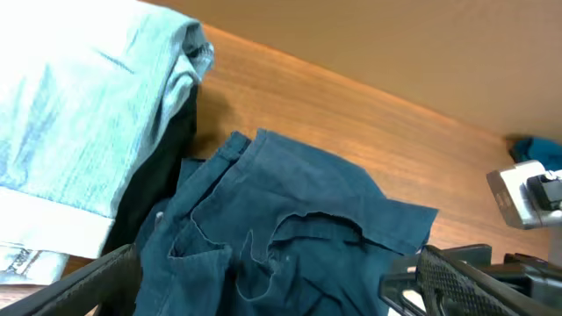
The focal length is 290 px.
Operator: What is the forward (approach-axis) distance from the jaw tips to the cloth at (279,236)?
Robot: 6.5 inches
